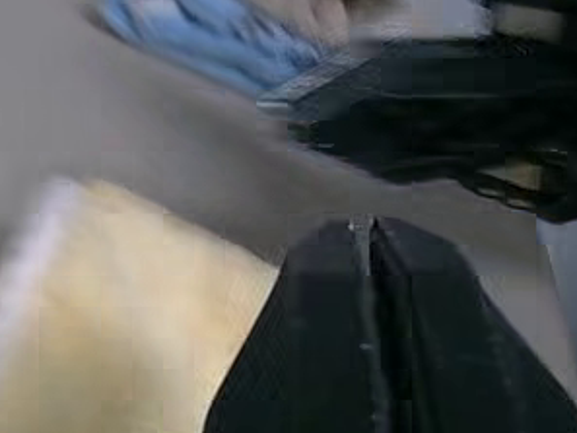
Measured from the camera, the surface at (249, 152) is 0.323m away.
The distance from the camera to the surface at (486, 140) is 0.175m.
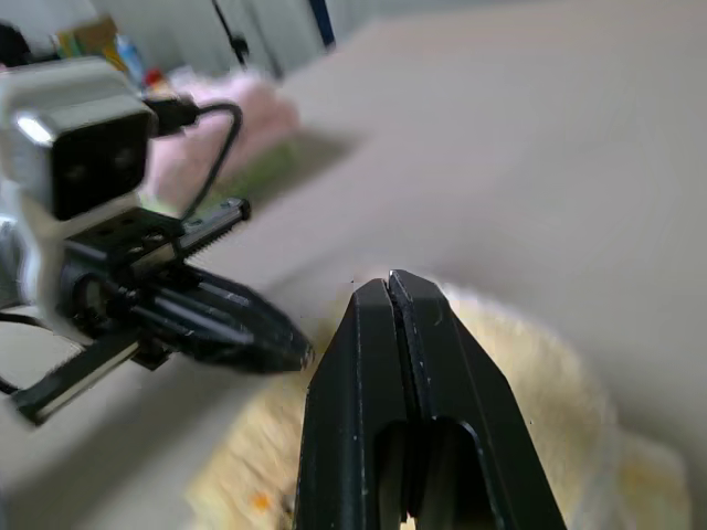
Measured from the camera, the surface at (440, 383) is 0.063m away.
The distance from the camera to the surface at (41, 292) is 0.170m.
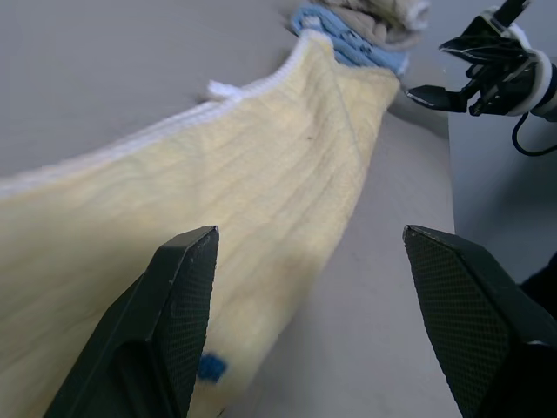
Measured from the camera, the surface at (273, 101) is 0.254m away.
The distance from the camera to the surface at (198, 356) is 0.081m.
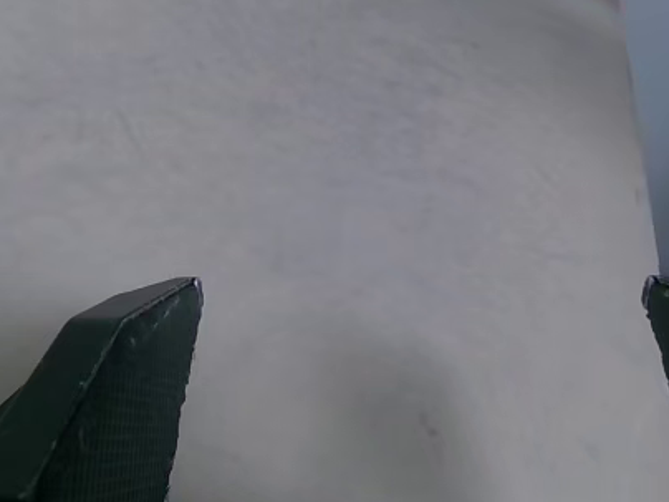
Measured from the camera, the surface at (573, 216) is 0.229m away.
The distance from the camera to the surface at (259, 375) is 0.143m.
